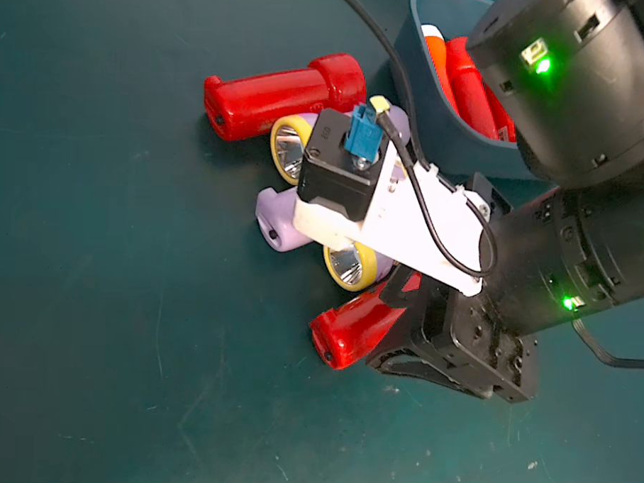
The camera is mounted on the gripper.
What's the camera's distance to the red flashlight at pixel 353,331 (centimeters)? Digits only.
30.1
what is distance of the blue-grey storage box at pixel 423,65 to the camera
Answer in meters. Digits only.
0.410
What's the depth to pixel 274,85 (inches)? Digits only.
14.3
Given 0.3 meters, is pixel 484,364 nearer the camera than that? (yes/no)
Yes
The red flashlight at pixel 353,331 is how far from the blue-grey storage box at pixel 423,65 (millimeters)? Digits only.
231
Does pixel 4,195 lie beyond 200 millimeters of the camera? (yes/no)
Yes
